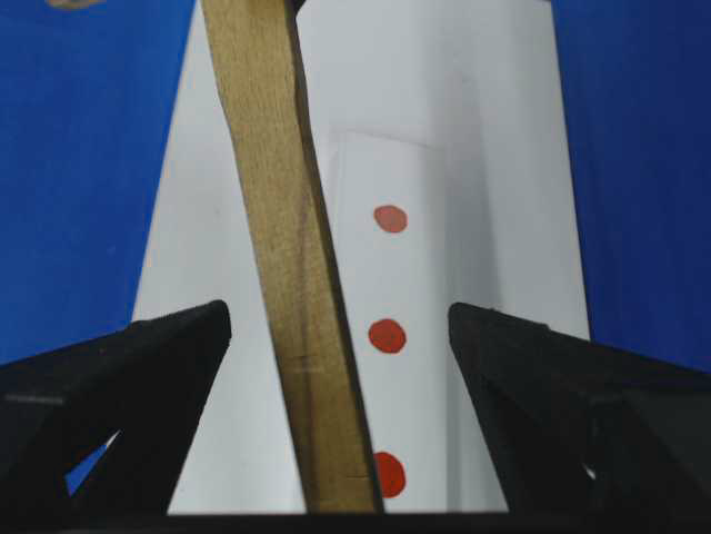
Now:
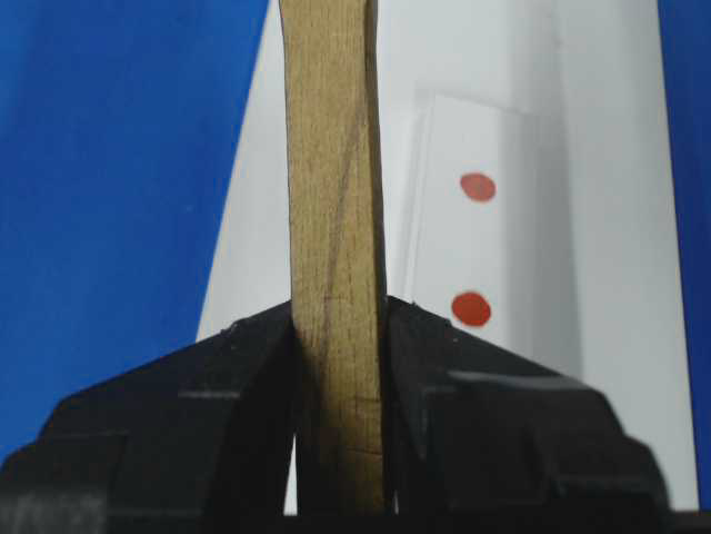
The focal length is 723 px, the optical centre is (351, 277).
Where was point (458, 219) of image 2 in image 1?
[373, 250]
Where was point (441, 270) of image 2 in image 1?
[358, 300]
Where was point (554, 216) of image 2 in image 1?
[466, 244]
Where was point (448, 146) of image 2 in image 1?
[362, 180]
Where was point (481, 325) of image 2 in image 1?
[398, 350]
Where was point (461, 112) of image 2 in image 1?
[375, 148]
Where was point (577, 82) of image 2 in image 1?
[484, 117]
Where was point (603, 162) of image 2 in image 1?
[511, 192]
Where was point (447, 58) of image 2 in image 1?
[360, 96]
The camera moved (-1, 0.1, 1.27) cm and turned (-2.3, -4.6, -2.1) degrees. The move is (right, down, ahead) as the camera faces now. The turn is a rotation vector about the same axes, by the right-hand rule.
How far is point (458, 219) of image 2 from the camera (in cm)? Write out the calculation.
Same point in image 1: (373, 250)
Lens distortion: small
Corrected for the turn = (373, 250) rotated by (2.3, 4.6, 2.1) degrees = (433, 223)
Shift in x = 433 - 458 = -25 px
Pixels from centre = 433 - 351 = 82 px
Depth = (focal length · move right - pixels from centre · move ahead) / shift = (723 · (-1) - 82 · 1.27) / (-25) = (-723 - 104.14) / (-25) = -827.14 / (-25) = 33.1 cm
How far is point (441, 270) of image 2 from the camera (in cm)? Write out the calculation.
Same point in image 1: (358, 300)
Lens distortion: small
Corrected for the turn = (358, 300) rotated by (2.3, 4.6, 2.1) degrees = (416, 272)
Shift in x = 416 - 441 = -25 px
Pixels from centre = 416 - 351 = 65 px
Depth = (focal length · move right - pixels from centre · move ahead) / shift = (723 · (-1) - 65 · 1.27) / (-25) = (-723 - 82.55) / (-25) = -805.55 / (-25) = 32.2 cm
